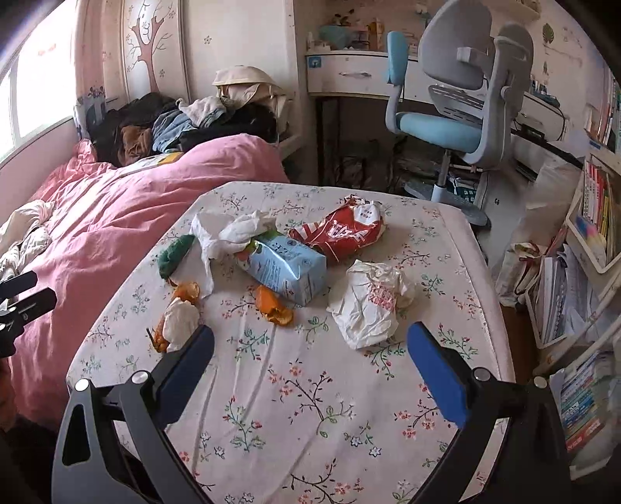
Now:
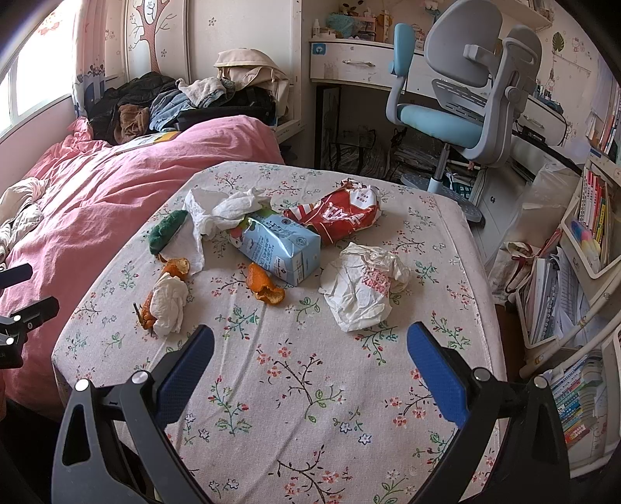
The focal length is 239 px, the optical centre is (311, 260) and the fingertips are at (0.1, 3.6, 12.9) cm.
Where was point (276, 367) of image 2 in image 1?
[288, 386]
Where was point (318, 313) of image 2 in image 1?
[327, 331]
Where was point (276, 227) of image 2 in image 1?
[282, 249]
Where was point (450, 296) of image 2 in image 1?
[457, 306]
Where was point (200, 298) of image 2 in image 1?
[211, 321]
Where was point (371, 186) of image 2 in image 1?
[374, 201]
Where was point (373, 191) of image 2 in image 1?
[377, 206]
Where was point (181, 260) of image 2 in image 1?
[191, 284]
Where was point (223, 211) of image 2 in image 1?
[230, 235]
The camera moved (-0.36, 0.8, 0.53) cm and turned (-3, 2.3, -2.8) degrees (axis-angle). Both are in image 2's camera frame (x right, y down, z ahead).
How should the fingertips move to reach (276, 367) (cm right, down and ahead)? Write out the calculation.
Same point in image 1: (288, 386)
Lens distortion: too large to triangulate
Depth by eye ≈ 18.1 cm
Right of the camera ≈ -2.8 cm
Down from the camera ≈ 8.8 cm
From the fingertips = (right, down, depth) - fingertips = (-2.8, 8.8, 18.1) - (0.1, 3.6, 12.9) = (-2.9, 5.2, 5.2) cm
Is that point where the fingertips would close? no
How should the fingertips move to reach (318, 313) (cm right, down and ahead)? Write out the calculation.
Same point in image 1: (327, 331)
Lens distortion: small
Without the rotation = (327, 331) rotated by (3, -2.3, 2.8) degrees = (314, 318)
Disparity in y = 318 - 313 = 5 px, too small to triangulate
Depth by eye ≈ 22.3 cm
Right of the camera = (x - centre x) × depth / focal length = (318 - 311) × 22.3 / 239 = 0.7 cm
Down from the camera = (y - centre y) × depth / focal length = (313 - 260) × 22.3 / 239 = 4.9 cm
From the fingertips = (right, down, depth) - fingertips = (0.7, 4.9, 22.3) - (0.1, 3.6, 12.9) = (0.6, 1.3, 9.4) cm
Is that point where the fingertips would close? no
